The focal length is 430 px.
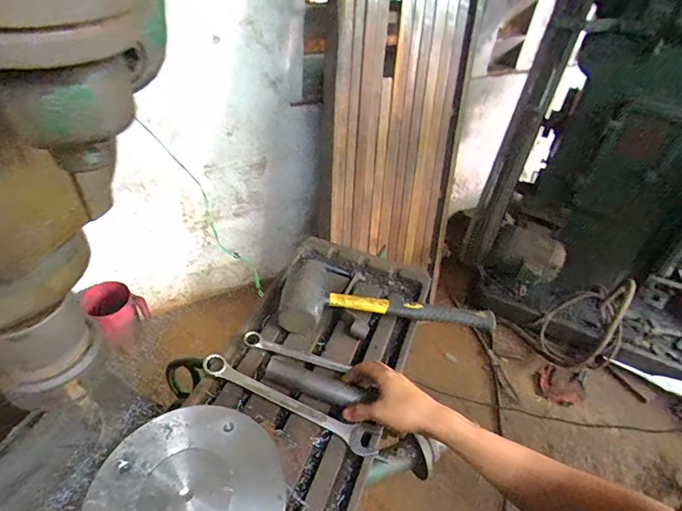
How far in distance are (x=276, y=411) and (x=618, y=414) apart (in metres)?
1.709

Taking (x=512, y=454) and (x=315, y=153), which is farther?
(x=315, y=153)

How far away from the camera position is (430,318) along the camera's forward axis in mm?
712

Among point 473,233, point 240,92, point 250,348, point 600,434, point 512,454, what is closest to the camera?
point 512,454

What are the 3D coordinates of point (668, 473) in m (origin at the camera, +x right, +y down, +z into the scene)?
(1.143, 0.762, 1.497)

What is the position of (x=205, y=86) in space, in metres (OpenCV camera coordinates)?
(-0.424, -0.532, 1.345)

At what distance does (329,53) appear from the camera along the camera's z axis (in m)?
1.332

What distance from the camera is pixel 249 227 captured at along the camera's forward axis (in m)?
1.775

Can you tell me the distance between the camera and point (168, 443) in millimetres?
392

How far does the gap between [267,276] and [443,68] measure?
1128 mm

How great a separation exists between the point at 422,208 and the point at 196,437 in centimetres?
131.7

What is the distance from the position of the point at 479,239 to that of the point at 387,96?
102.1cm

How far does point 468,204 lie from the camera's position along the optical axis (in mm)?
2496

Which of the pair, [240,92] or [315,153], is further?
[315,153]

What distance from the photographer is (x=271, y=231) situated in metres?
1.848

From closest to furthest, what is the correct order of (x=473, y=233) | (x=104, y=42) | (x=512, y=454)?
(x=104, y=42), (x=512, y=454), (x=473, y=233)

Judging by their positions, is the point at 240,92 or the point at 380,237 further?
the point at 380,237

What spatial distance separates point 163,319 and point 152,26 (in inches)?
70.07

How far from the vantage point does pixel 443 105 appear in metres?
1.360

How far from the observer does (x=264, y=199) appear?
1.733m

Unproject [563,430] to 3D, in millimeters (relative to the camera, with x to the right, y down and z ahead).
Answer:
(825, 648, 1587)

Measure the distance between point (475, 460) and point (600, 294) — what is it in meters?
1.666

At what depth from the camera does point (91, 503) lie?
35.1cm
